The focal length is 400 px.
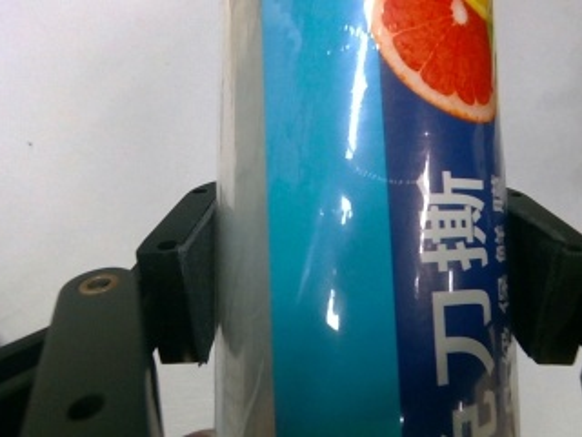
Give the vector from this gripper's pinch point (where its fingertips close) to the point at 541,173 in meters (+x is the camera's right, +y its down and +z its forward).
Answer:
(0.136, -0.030, 0.122)

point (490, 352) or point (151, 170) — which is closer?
point (490, 352)

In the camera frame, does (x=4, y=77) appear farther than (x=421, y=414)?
Yes

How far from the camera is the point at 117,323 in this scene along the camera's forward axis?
0.07m

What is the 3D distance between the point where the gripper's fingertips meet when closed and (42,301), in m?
0.20

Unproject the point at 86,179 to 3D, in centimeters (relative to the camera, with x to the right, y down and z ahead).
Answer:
(-11.7, -2.2, 23.8)

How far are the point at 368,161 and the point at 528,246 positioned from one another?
4.3 cm

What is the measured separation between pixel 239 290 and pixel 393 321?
3.0 cm

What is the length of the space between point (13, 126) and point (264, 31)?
0.762 feet

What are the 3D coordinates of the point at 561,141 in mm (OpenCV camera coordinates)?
(173, -50, 237)

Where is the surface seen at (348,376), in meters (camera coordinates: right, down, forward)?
(0.009, 0.026, 0.064)

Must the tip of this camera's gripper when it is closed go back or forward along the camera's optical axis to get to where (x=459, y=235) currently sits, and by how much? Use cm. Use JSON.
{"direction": "back", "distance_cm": 4.1}

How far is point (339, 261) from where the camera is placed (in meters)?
0.07

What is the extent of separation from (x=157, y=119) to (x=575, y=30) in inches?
11.27

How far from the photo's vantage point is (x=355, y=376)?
6.4cm

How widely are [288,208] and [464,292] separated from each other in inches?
1.37

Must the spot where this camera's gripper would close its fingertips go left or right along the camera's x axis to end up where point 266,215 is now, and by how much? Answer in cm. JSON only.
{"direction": "left", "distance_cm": 2.5}

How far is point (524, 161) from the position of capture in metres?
0.23

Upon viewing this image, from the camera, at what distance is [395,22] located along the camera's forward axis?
7.1 centimetres

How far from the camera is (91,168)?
0.784 ft

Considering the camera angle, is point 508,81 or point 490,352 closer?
point 490,352

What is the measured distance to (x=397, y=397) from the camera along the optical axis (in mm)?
63

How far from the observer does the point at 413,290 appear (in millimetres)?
66

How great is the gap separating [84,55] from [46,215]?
4.01 inches

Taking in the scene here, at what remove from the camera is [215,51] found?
0.25 m
